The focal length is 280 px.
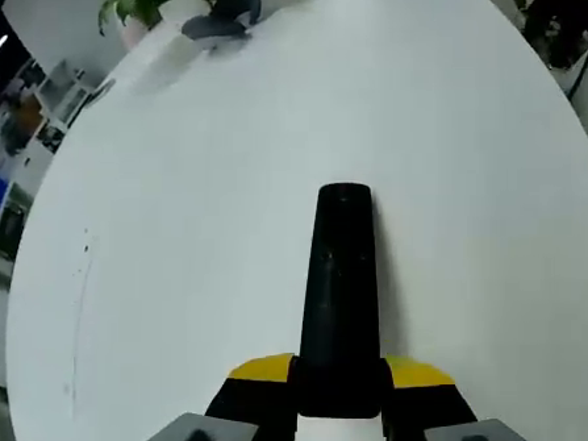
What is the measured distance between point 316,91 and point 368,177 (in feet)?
0.416

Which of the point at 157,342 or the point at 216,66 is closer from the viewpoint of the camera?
the point at 157,342

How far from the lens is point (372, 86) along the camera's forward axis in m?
0.252

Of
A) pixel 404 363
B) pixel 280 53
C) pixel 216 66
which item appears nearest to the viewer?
pixel 404 363

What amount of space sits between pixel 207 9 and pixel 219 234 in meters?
0.500

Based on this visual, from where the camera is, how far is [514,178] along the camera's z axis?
0.165 m

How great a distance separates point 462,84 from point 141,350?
41.0cm

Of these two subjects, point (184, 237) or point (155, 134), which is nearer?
point (184, 237)

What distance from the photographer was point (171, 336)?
21.3 centimetres

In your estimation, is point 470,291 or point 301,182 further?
point 301,182

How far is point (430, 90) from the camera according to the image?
8.89 inches

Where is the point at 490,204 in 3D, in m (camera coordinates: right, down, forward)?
(0.141, -0.011, 0.166)

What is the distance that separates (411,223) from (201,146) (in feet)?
0.776

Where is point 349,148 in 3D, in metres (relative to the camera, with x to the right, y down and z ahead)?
(0.046, -0.061, 0.227)

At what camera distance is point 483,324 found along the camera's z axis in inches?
5.43

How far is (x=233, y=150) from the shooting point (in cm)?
27.5

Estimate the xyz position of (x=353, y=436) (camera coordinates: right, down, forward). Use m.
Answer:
(0.031, 0.140, 0.138)

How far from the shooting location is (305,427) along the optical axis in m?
0.150

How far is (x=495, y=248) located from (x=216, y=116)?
12.55 inches

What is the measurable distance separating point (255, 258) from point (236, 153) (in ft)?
0.380

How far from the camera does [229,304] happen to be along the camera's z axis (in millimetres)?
207

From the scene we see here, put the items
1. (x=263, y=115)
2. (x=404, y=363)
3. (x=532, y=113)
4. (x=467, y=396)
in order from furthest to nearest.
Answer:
1. (x=263, y=115)
2. (x=532, y=113)
3. (x=467, y=396)
4. (x=404, y=363)

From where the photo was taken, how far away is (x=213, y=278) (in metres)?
0.221
